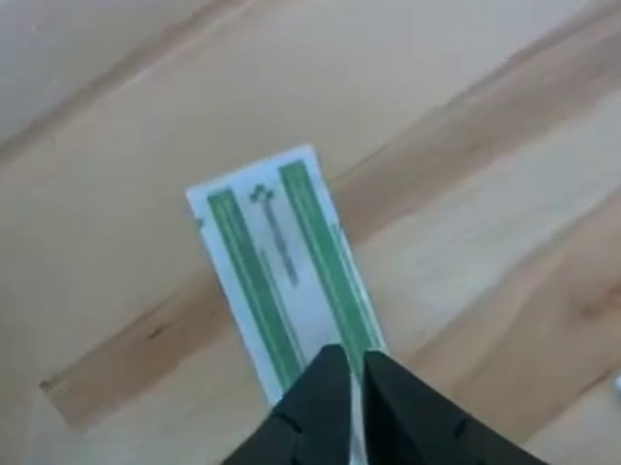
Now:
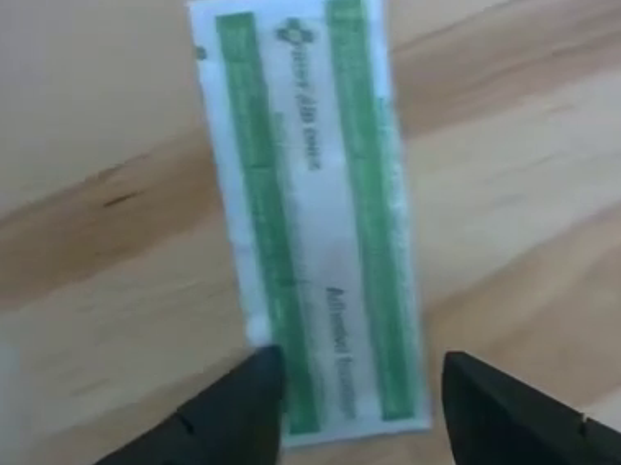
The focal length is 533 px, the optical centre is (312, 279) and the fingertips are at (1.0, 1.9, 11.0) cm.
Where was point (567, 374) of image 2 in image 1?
[531, 393]
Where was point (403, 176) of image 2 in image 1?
[359, 273]
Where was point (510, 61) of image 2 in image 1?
[417, 173]
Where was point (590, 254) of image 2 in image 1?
[521, 297]
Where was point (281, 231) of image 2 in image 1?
[281, 334]
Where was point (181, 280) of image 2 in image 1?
[215, 382]
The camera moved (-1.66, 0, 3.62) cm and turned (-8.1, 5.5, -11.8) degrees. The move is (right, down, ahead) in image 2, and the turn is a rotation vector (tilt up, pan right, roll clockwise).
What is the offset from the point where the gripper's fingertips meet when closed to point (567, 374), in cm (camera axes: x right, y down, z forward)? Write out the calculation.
Match in image 1: (531, 393)
Lens distortion: small
Corrected for the turn = (531, 393) rotated by (8.1, -5.5, 11.8) degrees = (451, 349)
Shift in x = 451 - 567 = -116 px
Pixels from centre = 451 - 312 = 139 px
Depth = (focal length * move right - pixels from centre * move ahead) / shift = (533 * (-1.66) - 139 * 3.62) / (-116) = (-884.78 - 503.18) / (-116) = -1387.96 / (-116) = 12.0 cm
Right of the camera = (x - centre x) * depth / focal length = (567 - 312) * 12.0 / 533 = 5.7 cm
Down from the camera = (y - centre y) * depth / focal length = (374 - 279) * 12.0 / 533 = 2.1 cm
Offset = (right, down, depth) - fingertips = (5.7, 2.1, 12.0) - (1.0, 1.9, 11.0) = (4.7, 0.2, 1.0) cm
Between the fingers? maybe
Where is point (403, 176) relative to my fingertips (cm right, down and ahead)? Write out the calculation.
Match in image 1: (359, 273)
Lens distortion: small
Corrected for the turn = (359, 273) rotated by (8.1, -5.5, 11.8) degrees = (316, 202)
Shift in x = 316 - 403 = -87 px
Pixels from centre = 316 - 312 = 4 px
Depth = (focal length * move right - pixels from centre * move ahead) / shift = (533 * (-1.66) - 4 * 3.62) / (-87) = (-884.78 - 14.48) / (-87) = -899.26 / (-87) = 10.3 cm
Right of the camera = (x - centre x) * depth / focal length = (403 - 312) * 10.3 / 533 = 1.8 cm
Down from the camera = (y - centre y) * depth / focal length = (176 - 279) * 10.3 / 533 = -2.0 cm
Offset = (right, down, depth) - fingertips = (1.8, -2.0, 10.3) - (1.0, 1.9, 11.0) = (0.8, -3.9, -0.7) cm
Between the fingers? no
